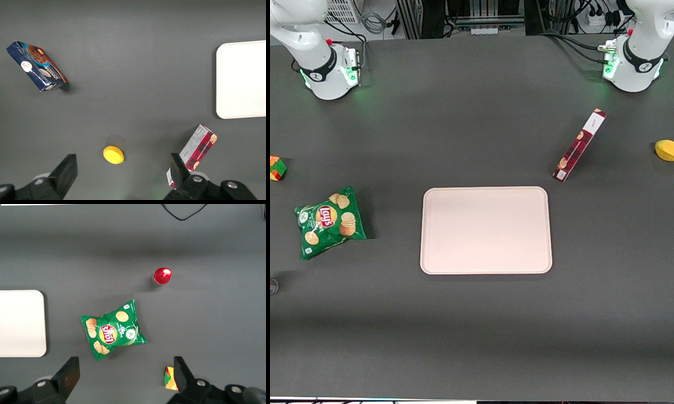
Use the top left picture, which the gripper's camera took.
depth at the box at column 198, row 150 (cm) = 52.4
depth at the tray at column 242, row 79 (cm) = 56.3
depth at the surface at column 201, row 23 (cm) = 53.3
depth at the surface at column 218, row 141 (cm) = 60.5
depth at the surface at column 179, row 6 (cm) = 52.6
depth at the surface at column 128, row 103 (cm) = 58.3
